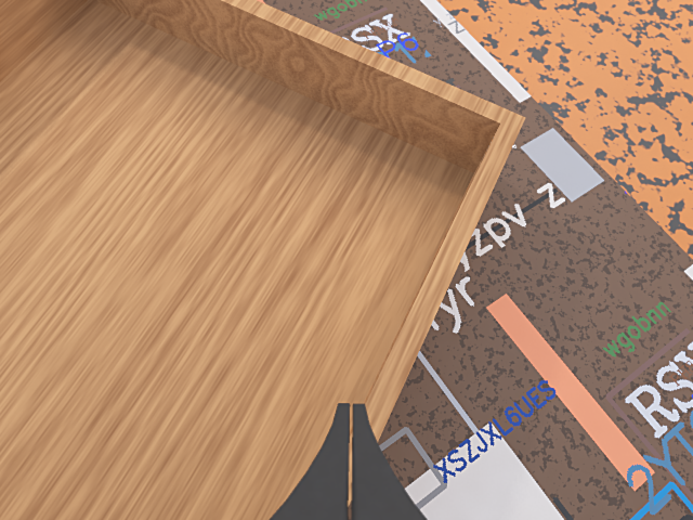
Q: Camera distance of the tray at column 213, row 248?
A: The camera is separated from the tray at column 213, row 248 by 21.0 cm.
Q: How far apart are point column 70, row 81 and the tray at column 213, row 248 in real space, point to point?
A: The distance from point column 70, row 81 to the tray at column 213, row 248 is 10.7 cm.
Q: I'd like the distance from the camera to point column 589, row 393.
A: The depth at point column 589, row 393 is 20.0 cm.
